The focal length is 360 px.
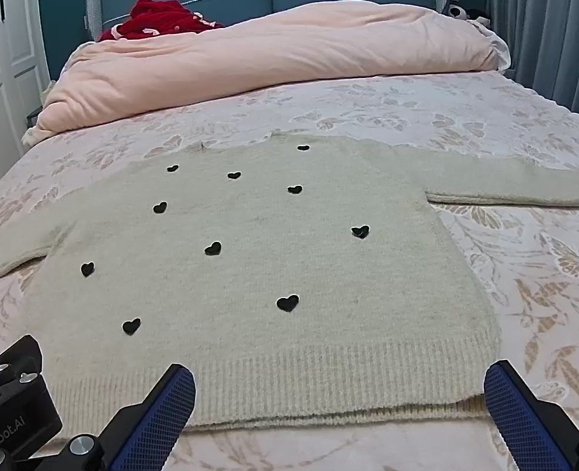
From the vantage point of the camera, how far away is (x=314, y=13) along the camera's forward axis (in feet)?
4.111

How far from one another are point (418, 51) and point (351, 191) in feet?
3.270

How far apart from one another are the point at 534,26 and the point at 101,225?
2.111 metres

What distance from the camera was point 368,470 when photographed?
0.201 metres

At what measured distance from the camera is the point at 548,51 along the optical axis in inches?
52.33

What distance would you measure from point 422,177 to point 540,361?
12.96 inches

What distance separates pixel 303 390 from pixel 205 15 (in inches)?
71.63

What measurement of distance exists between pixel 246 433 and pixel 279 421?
0.086 feet

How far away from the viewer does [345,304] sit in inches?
12.37

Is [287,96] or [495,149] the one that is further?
[287,96]

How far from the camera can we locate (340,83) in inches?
40.40

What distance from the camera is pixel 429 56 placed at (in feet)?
3.806

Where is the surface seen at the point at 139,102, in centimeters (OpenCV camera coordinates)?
(-44.0, -38.4, 93.2)

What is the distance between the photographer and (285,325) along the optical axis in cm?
30.0

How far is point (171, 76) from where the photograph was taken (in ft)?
3.031

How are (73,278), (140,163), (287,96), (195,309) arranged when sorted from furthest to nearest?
(287,96)
(140,163)
(73,278)
(195,309)

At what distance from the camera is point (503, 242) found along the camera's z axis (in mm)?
381

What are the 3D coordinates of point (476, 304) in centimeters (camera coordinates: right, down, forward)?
(16.7, 6.1, 29.0)

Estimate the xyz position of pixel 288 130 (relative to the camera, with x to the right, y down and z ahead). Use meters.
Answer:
(-0.005, -0.210, 0.709)

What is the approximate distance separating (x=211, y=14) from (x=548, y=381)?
6.223 ft

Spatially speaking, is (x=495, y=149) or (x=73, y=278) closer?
(x=73, y=278)

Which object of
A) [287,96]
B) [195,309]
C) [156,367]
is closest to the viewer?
[156,367]

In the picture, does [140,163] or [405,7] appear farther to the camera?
[405,7]
